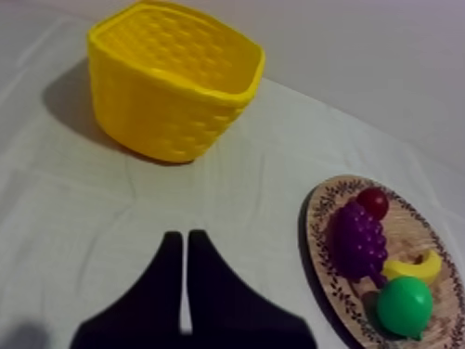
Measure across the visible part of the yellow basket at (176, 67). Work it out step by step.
Actual size ≈ 16.9 cm
Edge pixels: (88, 41), (237, 116)
Size in pixels = √((237 - 88)² + (116 - 41)²) = 167 px
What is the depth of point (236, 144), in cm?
49.7
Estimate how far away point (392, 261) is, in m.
0.387
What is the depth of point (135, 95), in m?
0.340
